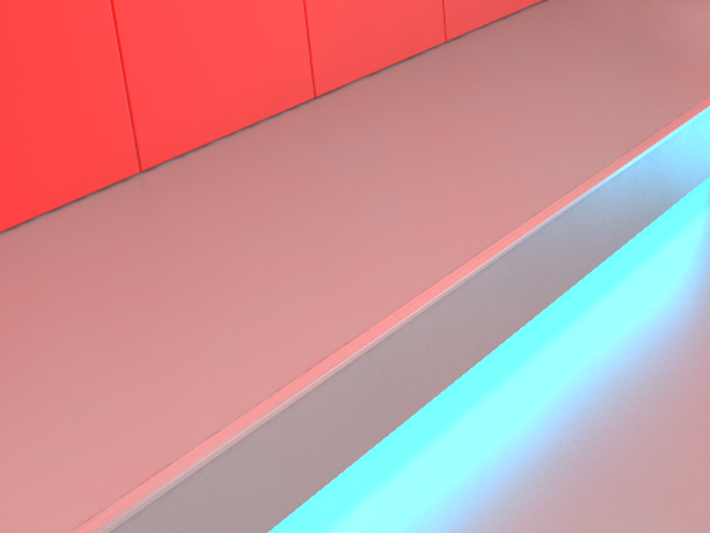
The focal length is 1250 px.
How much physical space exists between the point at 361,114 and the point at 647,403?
95 cm

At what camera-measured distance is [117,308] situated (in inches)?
72.0

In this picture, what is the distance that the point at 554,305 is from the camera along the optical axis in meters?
2.24

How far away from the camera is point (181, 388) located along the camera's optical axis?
5.22ft

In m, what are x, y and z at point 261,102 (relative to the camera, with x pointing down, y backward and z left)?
(-0.34, -2.58, 0.19)

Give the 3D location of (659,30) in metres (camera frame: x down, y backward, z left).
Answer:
(-0.58, -2.98, -0.75)

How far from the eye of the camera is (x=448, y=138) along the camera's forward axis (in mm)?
2377

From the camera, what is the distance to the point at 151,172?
2.36 metres

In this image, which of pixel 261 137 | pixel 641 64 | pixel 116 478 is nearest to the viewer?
pixel 116 478

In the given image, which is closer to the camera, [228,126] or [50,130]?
[50,130]

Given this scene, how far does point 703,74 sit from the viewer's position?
261 centimetres

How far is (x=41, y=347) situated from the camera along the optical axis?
1.74m

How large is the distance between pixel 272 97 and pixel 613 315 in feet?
2.85

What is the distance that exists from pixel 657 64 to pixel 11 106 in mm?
1382

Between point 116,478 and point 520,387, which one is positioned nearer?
point 116,478

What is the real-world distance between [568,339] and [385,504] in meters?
0.53

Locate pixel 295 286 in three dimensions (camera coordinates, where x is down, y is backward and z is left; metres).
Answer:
(0.03, -1.83, 0.09)

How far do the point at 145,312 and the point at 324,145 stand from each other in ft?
2.33

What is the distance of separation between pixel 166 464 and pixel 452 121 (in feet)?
4.00

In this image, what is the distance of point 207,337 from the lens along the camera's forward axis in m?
1.71

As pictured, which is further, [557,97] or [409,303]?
[557,97]

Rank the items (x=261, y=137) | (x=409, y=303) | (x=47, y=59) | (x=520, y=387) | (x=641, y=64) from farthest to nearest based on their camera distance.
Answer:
(x=641, y=64), (x=261, y=137), (x=47, y=59), (x=520, y=387), (x=409, y=303)

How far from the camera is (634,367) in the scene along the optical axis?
6.59ft
